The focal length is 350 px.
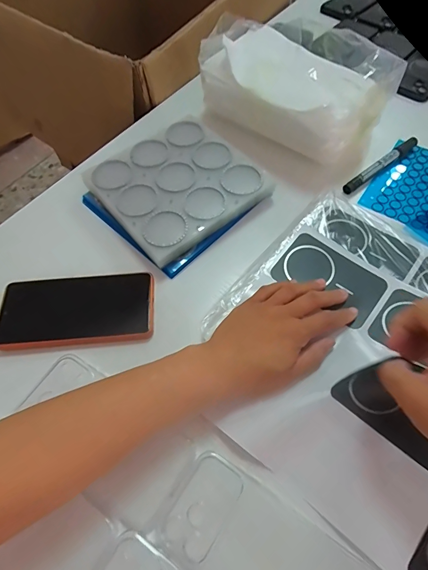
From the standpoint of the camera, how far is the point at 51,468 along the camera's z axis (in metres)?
0.239

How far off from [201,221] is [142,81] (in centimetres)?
28.3

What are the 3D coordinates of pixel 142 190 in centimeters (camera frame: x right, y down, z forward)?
(-8.7, -11.5, 43.2)

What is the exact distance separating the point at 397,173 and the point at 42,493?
20.44 inches

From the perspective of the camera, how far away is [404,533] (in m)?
0.273

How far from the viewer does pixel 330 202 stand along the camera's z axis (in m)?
0.427

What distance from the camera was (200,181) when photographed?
0.438 meters

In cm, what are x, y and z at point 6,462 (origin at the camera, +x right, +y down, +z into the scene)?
(-13.1, 11.2, 22.4)

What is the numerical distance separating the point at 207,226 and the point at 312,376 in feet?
0.641

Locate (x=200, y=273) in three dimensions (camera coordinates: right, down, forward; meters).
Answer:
(-0.016, -0.014, 0.425)

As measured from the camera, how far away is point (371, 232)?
41.1 cm

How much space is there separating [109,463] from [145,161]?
0.354 meters

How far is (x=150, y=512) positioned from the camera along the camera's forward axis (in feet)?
0.943

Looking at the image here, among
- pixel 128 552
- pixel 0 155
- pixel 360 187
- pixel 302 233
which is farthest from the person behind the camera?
pixel 0 155

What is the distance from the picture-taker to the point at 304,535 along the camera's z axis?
0.941 feet

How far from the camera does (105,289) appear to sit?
0.399 metres

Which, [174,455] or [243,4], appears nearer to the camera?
[174,455]

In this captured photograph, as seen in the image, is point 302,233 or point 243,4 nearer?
point 302,233

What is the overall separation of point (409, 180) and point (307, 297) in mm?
259

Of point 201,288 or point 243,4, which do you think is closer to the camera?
point 201,288

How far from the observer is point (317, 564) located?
27.6 cm

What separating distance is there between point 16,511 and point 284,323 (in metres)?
0.240

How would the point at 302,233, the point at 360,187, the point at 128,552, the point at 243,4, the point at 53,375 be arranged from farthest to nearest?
the point at 243,4
the point at 360,187
the point at 302,233
the point at 53,375
the point at 128,552
